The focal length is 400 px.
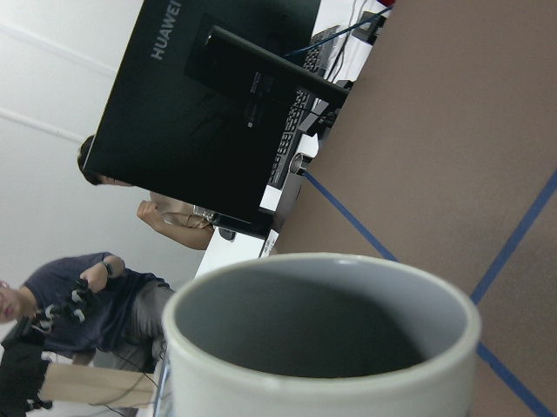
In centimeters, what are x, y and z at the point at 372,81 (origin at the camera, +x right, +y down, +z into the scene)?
(14.2, -19.4, 61.8)

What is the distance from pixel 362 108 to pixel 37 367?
144.1cm

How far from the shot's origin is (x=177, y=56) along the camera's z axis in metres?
0.700

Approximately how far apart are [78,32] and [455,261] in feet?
7.751

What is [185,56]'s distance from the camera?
70.7 cm

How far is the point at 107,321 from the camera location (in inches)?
70.15

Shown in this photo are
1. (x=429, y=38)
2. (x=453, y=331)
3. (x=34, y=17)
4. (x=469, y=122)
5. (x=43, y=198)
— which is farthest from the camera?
(x=43, y=198)

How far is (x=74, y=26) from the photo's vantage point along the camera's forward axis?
2.125 m

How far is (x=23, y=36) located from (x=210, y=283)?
2.520m

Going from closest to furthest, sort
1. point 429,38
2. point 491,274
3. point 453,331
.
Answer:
1. point 453,331
2. point 491,274
3. point 429,38

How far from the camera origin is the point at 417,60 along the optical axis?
534mm

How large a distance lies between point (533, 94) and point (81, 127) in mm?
2400

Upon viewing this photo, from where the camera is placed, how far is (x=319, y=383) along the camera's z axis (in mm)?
83

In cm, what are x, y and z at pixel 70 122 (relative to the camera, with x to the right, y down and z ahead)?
(-118.4, -48.4, 228.1)

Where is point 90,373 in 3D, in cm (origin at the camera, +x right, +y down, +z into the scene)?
(-72.3, 63.8, 153.2)

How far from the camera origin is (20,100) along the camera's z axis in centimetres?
217.8

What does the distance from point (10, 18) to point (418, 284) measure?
2.573 metres

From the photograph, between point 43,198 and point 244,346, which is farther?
point 43,198

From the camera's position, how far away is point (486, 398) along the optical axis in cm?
31.9

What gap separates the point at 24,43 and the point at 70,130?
486 millimetres

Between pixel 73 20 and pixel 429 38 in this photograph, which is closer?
pixel 429 38

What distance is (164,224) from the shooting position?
5.347ft

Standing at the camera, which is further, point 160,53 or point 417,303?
point 160,53
